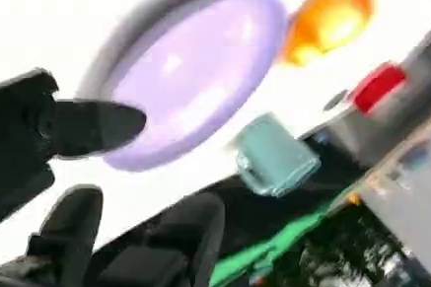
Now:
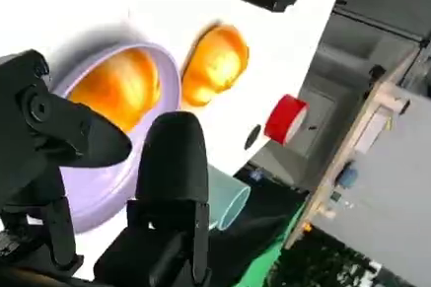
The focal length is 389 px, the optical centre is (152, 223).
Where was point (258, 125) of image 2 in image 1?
[345, 90]
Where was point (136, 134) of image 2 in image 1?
[220, 83]
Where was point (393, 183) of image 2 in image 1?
out of view
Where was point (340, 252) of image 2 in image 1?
[375, 229]
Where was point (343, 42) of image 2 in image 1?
out of view
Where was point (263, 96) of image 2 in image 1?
[364, 60]
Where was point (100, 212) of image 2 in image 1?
[160, 156]
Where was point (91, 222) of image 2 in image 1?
[149, 164]
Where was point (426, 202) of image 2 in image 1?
out of view
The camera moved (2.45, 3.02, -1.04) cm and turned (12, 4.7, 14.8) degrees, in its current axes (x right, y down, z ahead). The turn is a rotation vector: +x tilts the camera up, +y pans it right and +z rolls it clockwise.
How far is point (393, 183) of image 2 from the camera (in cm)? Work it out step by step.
Same point in image 1: out of view, so can't triangulate
Estimated depth ≈ 209.3 cm
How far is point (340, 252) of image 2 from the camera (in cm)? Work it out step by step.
Same point in image 1: (375, 229)
Lens distortion: small
Corrected for the turn = (375, 229) rotated by (-12, -4.7, -14.8) degrees = (341, 257)
Parallax in y = 257 − 252 = 5 px, too small to triangulate
Estimated depth ≈ 393.6 cm
